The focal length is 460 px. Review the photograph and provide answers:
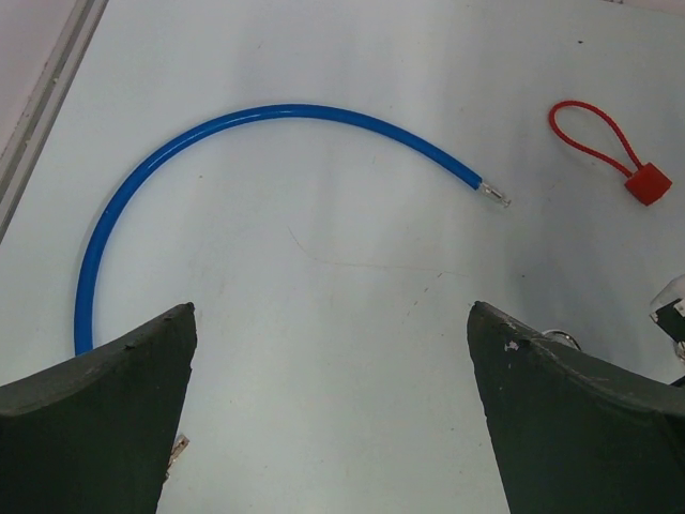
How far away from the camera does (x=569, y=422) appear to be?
0.086 m

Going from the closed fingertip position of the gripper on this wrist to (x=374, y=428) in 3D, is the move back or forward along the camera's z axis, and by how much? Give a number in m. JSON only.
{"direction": "forward", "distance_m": 0.203}

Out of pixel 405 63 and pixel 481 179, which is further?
pixel 405 63

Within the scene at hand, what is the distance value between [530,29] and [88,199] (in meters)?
0.502

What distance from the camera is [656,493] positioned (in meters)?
0.064

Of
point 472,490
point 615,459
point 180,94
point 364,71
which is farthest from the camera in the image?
point 364,71

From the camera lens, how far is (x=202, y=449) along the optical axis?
0.333 metres

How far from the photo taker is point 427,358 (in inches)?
14.82

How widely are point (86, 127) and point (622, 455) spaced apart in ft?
1.535

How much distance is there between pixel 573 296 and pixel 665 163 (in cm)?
19.7

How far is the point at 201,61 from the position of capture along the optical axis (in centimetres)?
45.8

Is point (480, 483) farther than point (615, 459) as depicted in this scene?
Yes

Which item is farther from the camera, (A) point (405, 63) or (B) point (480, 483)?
(A) point (405, 63)

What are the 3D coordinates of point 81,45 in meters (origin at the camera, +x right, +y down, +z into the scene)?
(-0.268, -0.217, 0.465)

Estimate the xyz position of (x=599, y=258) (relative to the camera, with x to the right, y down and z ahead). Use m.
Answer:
(0.240, 0.001, 0.430)

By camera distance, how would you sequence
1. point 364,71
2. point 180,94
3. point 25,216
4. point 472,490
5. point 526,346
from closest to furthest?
1. point 526,346
2. point 472,490
3. point 25,216
4. point 180,94
5. point 364,71

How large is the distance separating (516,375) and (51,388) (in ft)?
0.324

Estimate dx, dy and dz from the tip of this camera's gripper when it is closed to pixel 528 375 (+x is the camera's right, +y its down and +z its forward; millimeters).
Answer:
(45, 7, -46)

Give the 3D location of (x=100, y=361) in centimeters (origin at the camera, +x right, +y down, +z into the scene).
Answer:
(-5.1, 2.2, 9.6)

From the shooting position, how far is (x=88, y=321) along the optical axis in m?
0.347

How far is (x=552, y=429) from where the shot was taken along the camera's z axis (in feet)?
0.303

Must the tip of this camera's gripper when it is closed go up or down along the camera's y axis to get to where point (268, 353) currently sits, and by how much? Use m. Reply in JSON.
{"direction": "down", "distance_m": 0.057}

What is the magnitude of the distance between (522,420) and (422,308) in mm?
285

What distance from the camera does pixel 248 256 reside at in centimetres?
39.0

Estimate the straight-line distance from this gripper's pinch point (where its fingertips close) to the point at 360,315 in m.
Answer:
0.236

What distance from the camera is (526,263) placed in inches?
16.48

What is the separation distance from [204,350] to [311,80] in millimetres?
284
